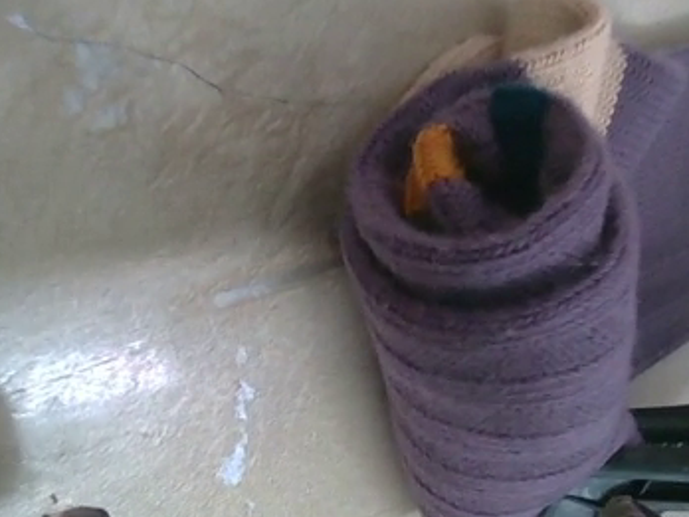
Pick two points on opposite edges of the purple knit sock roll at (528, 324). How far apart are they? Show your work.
Physical span: about 4.0 cm
Endpoints: (381, 366), (635, 295)
Apparent span = sqrt((635 - 381)^2 + (366 - 295)^2) = 264 px
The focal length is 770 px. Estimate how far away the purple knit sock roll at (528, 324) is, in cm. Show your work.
Depth = focal length * physical span / apparent span = 770 * 4.0 / 264 = 11.7 cm
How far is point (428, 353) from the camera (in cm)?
11.5
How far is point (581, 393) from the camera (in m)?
0.116
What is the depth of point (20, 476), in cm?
10.4
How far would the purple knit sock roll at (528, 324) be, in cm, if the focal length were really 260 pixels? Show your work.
Depth = focal length * physical span / apparent span = 260 * 4.0 / 264 = 3.9 cm
